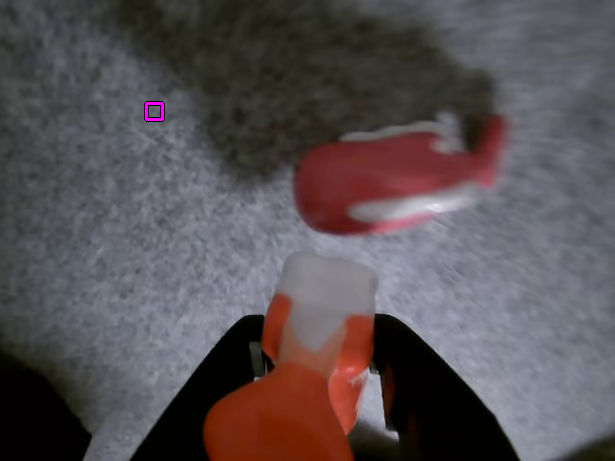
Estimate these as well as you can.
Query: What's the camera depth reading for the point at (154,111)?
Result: Its depth is about 4.7 inches.
